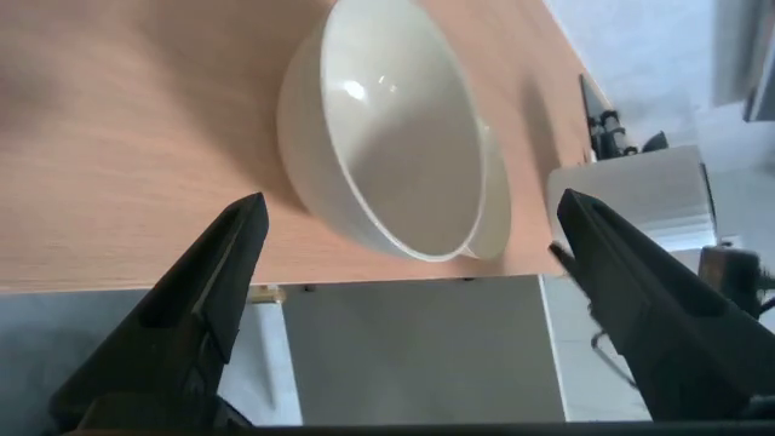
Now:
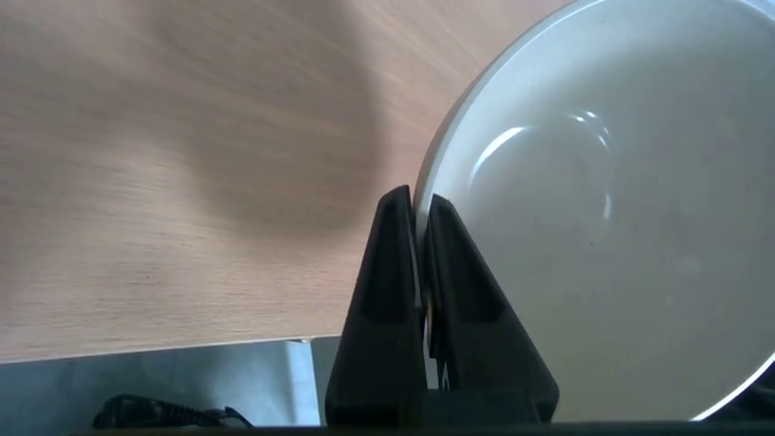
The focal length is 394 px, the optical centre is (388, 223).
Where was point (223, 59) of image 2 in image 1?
[199, 59]
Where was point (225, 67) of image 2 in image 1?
[201, 64]
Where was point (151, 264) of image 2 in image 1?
[155, 221]
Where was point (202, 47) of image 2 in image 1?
[182, 49]
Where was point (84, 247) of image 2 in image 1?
[104, 207]
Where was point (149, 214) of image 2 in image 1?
[151, 183]
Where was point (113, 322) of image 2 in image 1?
[129, 265]
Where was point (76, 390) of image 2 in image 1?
[53, 386]
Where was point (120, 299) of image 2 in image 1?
[134, 247]
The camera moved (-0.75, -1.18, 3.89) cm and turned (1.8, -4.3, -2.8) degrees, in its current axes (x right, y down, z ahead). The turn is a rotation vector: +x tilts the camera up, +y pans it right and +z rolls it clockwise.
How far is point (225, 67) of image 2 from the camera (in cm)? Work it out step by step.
Match in image 1: (201, 64)
Lens distortion: small
Without the rotation = (201, 64) rotated by (-1.8, 4.3, 2.8) degrees = (245, 75)
Shift in x = 245 − 225 = 20 px
Pixels from centre = 245 − 388 = -143 px
Depth = (focal length × move right − pixels from centre × move ahead) ÷ shift = (394 × (-0.75) − (-143) × 3.89) ÷ 20 = (-295.5 − (-556.27)) ÷ 20 = 260.77 ÷ 20 = 13.0 cm
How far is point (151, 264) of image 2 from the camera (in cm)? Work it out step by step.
Match in image 1: (155, 221)
Lens distortion: small
Without the rotation = (155, 221) rotated by (-1.8, 4.3, 2.8) degrees = (193, 223)
Shift in x = 193 − 151 = 42 px
Pixels from centre = 193 − 388 = -195 px
Depth = (focal length × move right − pixels from centre × move ahead) ÷ shift = (394 × (-0.75) − (-195) × 3.89) ÷ 42 = (-295.5 − (-758.55)) ÷ 42 = 463.05 ÷ 42 = 11.0 cm
